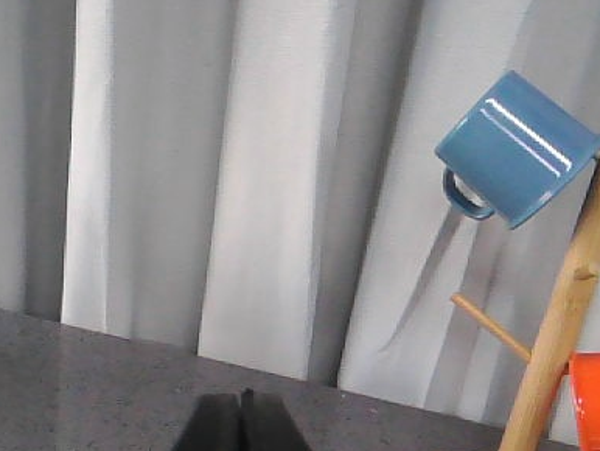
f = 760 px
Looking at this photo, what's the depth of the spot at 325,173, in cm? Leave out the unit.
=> 61
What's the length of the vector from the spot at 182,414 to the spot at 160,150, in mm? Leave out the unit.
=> 227
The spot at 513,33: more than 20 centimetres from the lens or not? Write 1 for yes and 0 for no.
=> 1
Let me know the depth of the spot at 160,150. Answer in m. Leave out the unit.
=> 0.66
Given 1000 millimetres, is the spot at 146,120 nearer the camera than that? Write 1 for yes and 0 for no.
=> 1
